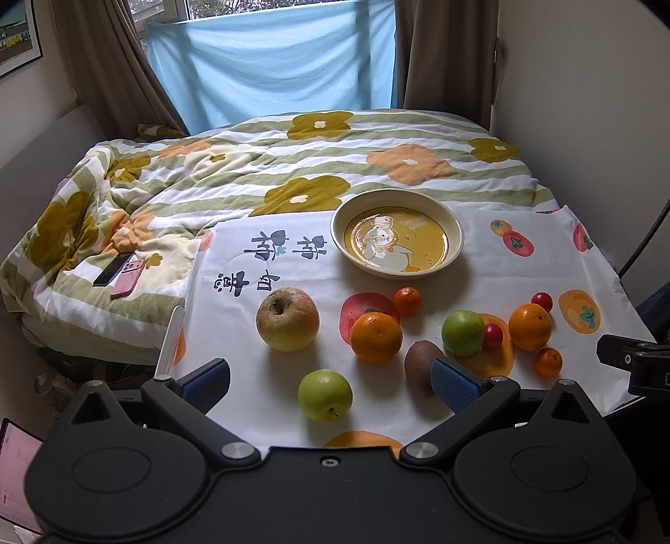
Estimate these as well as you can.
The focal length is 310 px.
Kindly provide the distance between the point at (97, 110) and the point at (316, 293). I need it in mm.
1761 mm.
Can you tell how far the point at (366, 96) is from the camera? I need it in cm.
148.2 cm.
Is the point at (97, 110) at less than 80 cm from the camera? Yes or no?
No.
